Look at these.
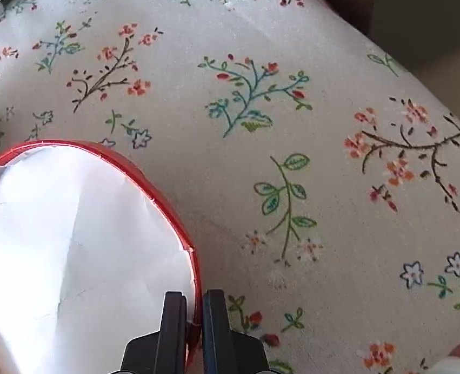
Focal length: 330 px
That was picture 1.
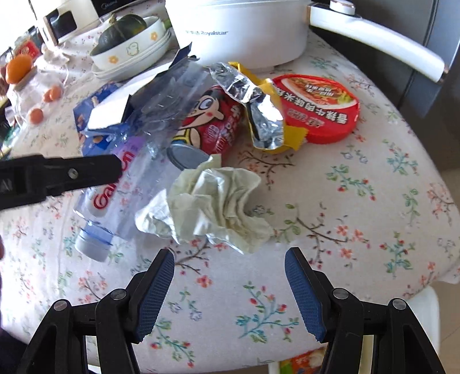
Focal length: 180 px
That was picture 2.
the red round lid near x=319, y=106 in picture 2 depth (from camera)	0.211 m.
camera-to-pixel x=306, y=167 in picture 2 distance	0.189 m.
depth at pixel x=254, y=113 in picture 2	0.163 m.
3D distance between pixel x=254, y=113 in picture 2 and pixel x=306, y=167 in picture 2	0.071 m.
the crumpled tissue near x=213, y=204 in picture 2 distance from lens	0.142 m.
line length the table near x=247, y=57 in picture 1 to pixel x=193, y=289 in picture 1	0.113 m.
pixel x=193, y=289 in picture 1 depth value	0.118 m.
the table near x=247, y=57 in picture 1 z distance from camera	0.179 m.
